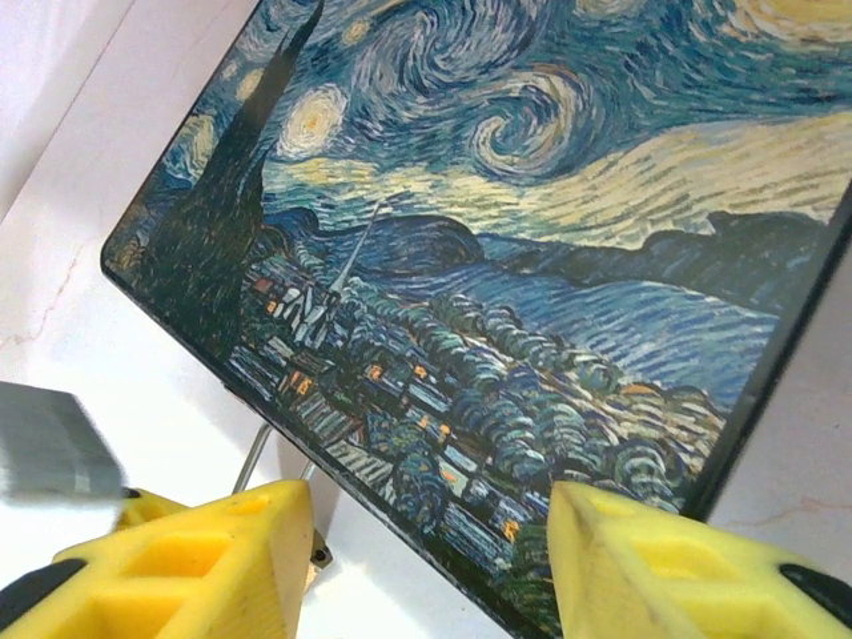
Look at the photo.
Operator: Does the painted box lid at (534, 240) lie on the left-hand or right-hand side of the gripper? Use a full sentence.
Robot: Measured against the claw, the painted box lid at (534, 240) lies right.
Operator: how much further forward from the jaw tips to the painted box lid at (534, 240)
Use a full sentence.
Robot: Along the gripper's pointing direction, the painted box lid at (534, 240) lies ahead of the fingertips by 4.7 cm.
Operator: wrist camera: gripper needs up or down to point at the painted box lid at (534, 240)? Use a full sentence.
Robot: For the jaws to point directly at the painted box lid at (534, 240), the camera frame direction is up.
